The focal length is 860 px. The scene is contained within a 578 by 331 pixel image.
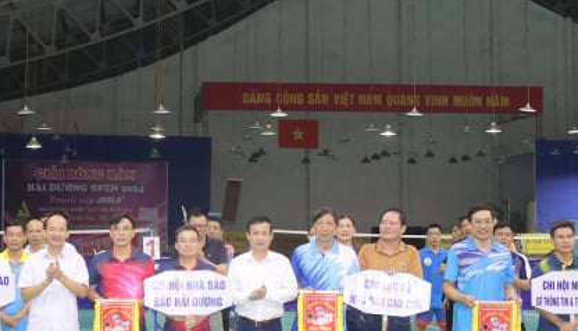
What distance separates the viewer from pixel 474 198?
1347 inches

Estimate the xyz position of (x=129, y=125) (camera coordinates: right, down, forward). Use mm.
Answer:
(-6023, -1501, 32426)

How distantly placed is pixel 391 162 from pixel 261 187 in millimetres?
5157

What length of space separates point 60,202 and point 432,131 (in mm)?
14682

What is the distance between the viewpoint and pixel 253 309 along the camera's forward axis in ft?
22.9

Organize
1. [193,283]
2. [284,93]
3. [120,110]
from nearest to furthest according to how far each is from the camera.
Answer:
[193,283], [284,93], [120,110]

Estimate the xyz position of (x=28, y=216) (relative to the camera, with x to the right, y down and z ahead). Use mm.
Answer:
(-8813, 1707, 28654)

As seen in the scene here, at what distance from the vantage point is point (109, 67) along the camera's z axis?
31047mm

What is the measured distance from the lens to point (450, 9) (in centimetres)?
3395

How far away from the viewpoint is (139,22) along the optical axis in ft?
84.3

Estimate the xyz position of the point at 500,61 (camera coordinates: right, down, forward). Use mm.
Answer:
(8188, -3991, 34144)

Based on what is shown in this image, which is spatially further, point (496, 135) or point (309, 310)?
point (496, 135)

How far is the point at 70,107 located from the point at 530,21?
18033mm

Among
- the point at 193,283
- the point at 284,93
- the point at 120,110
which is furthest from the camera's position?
the point at 120,110

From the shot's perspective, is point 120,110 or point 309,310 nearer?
point 309,310

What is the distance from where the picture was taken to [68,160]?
28952 millimetres

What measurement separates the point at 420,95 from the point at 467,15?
836cm

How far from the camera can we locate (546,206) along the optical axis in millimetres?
31094

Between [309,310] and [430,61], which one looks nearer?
[309,310]

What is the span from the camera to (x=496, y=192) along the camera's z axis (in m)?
34.3

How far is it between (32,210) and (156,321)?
1612cm

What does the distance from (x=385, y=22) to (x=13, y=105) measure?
1441 centimetres

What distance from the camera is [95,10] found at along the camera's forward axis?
2686cm
